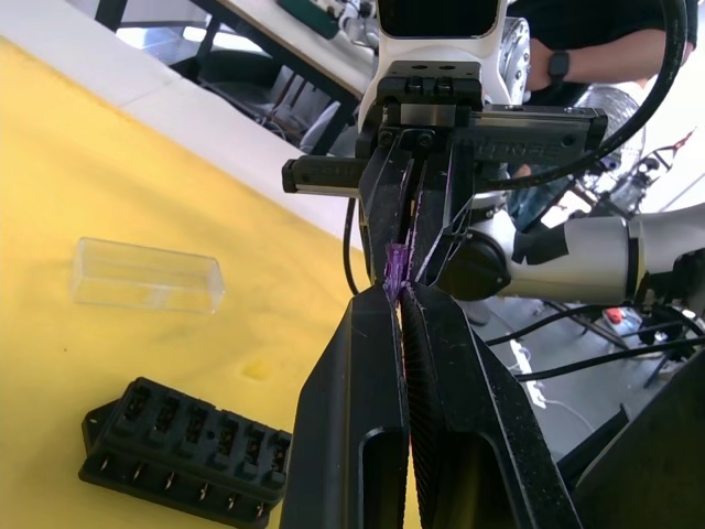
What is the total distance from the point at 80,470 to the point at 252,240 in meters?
0.240

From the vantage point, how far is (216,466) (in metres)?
0.196

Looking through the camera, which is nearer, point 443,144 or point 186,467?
point 443,144

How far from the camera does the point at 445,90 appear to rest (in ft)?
0.496

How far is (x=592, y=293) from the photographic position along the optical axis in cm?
33.2

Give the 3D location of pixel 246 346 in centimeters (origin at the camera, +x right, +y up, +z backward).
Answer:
(-7.3, -6.1, -29.7)

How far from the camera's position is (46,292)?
0.245 meters

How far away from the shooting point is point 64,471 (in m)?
0.187

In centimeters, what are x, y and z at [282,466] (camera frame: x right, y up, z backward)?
(-3.5, -10.3, -21.4)

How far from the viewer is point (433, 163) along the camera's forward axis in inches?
5.62

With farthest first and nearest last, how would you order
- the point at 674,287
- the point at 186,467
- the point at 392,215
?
the point at 674,287 → the point at 186,467 → the point at 392,215

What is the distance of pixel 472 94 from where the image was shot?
0.492ft

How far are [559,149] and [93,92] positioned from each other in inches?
19.18

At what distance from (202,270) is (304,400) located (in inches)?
10.48

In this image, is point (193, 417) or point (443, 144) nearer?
point (443, 144)

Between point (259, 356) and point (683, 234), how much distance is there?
308mm

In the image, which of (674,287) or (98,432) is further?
(674,287)

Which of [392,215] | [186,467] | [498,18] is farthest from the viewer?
[186,467]

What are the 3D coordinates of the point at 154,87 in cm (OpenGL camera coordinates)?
(-25.9, 22.2, -56.7)

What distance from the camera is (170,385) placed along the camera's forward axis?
24.6 cm

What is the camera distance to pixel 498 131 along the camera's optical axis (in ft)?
0.518

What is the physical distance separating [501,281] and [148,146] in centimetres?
35.0
